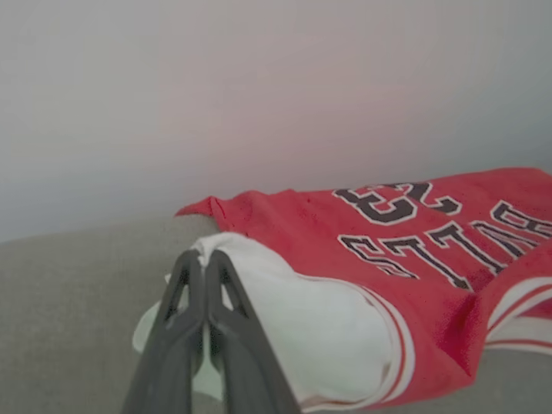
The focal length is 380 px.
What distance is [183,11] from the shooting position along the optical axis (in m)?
0.302

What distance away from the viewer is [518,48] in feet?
1.373

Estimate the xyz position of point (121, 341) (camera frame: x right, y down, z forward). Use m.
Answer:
(-0.097, 0.086, 0.226)

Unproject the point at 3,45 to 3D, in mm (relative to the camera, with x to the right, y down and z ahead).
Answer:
(-228, -138, 280)

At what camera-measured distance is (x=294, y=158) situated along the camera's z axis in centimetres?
46.3

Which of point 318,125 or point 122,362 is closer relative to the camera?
point 122,362

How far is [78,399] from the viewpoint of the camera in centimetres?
20.2

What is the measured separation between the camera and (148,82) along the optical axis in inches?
13.44

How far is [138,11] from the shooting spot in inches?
11.46

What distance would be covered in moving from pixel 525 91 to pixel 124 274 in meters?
0.467

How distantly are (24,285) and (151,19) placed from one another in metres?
0.233

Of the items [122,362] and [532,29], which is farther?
[532,29]

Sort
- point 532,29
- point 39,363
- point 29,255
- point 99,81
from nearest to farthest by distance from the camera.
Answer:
point 39,363 → point 29,255 → point 99,81 → point 532,29

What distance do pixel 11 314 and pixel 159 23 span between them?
25.3 cm

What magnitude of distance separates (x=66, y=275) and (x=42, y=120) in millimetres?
187

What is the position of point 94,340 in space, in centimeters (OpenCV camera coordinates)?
(-11.4, 8.5, 22.4)

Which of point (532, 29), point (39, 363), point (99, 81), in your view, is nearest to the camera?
point (39, 363)

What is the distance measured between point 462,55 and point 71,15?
370mm

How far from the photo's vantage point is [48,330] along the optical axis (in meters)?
0.223

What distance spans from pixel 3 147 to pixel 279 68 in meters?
0.297

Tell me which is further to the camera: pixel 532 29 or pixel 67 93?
pixel 532 29

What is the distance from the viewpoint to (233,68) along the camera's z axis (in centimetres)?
35.3

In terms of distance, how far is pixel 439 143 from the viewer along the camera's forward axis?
19.60 inches
